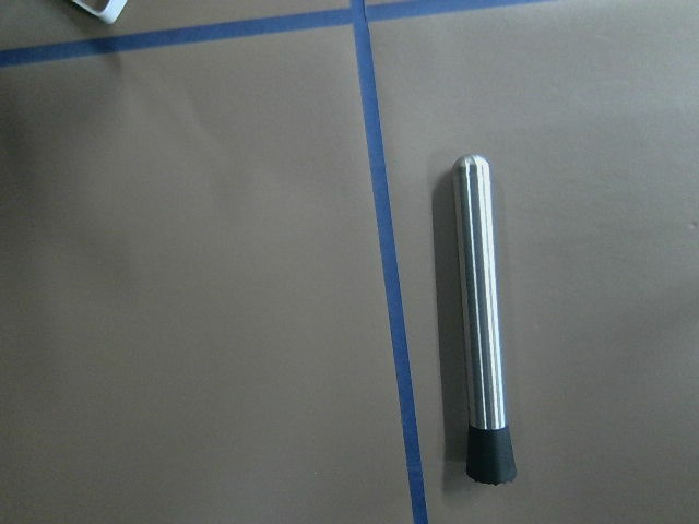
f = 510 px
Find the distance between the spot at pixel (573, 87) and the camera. 32.9 cm.
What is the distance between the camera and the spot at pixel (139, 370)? 33.3 cm.
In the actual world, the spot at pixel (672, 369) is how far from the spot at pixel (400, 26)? 29.4 cm.
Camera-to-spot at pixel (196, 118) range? 32.1 cm.
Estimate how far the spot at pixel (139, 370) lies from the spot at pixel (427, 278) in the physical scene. 19.9 cm.
